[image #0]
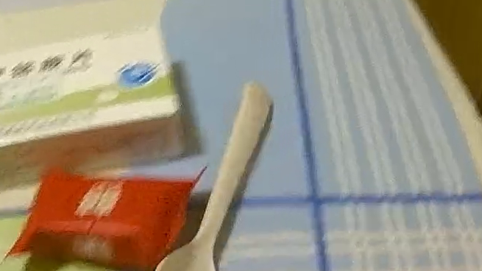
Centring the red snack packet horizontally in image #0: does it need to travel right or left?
right
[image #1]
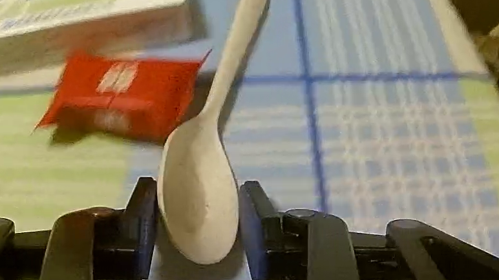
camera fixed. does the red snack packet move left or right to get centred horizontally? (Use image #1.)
right
